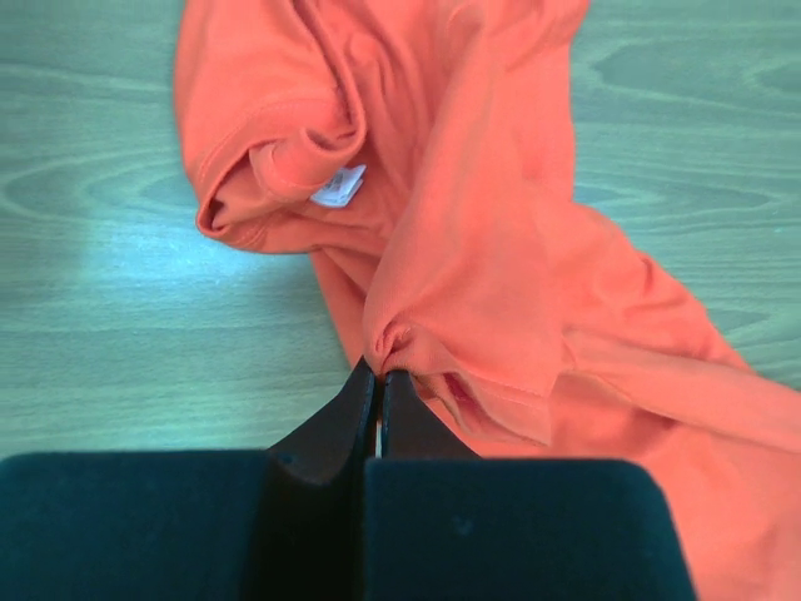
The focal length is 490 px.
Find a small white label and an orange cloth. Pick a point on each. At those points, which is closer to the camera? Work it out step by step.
Small white label: at (338, 193), depth: about 22.5 cm
Orange cloth: at (552, 343), depth: about 19.5 cm
Comparison: 19.5 < 22.5
Closer: orange cloth
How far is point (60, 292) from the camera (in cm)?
22.6
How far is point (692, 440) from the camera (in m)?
0.278
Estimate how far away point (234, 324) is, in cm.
24.2
